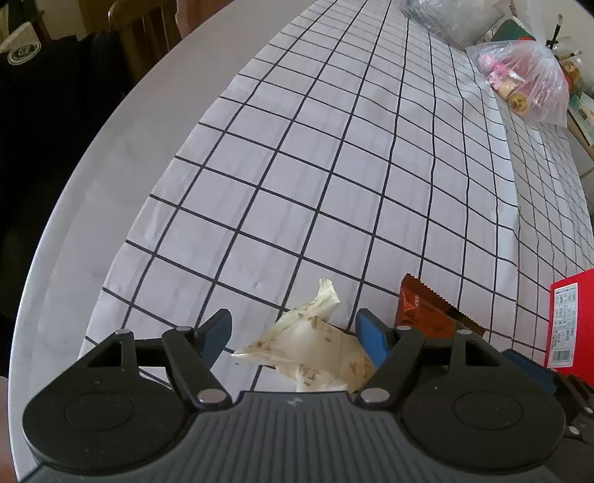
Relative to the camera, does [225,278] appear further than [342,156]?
No

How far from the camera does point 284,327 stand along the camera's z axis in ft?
0.45

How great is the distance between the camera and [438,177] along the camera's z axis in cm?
24.3

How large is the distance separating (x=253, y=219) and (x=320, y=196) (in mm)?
55

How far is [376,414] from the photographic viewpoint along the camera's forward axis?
5.2 centimetres

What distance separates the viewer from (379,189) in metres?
0.22

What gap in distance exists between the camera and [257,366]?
0.17 m

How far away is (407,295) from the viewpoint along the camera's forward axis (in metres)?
0.17

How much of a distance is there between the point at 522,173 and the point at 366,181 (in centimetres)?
28.2

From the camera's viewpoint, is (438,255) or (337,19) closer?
(438,255)

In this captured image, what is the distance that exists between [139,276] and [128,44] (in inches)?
19.61

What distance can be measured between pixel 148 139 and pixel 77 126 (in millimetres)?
346

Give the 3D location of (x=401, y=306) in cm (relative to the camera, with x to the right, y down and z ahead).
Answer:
(7.1, 3.8, 17.0)

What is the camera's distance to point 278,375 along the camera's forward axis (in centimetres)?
16.5

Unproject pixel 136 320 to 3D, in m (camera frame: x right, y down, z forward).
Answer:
(-0.105, 0.048, 0.159)

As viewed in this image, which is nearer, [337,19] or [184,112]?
[184,112]

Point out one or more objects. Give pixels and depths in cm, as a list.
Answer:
- checked tablecloth (334, 167): 22.2 cm
- crumpled cream wrapper (316, 346): 13.0 cm

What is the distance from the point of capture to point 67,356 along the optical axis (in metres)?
0.14
